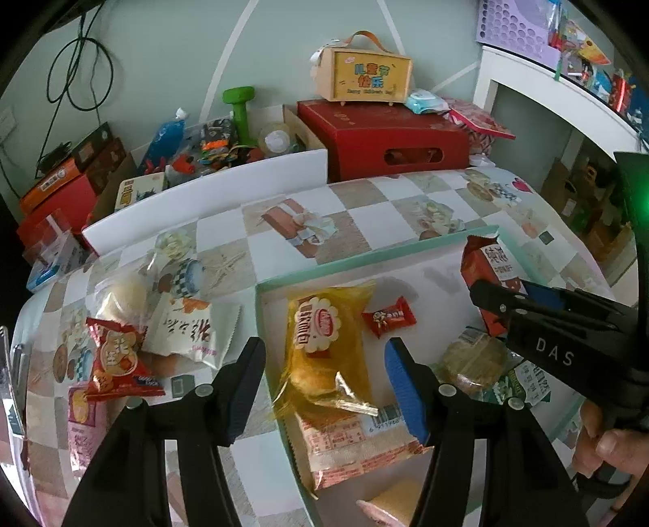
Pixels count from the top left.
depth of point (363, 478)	0.135 meters
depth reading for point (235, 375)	0.081 meters
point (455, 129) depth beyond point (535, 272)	0.218 meters
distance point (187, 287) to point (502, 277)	0.285 meters
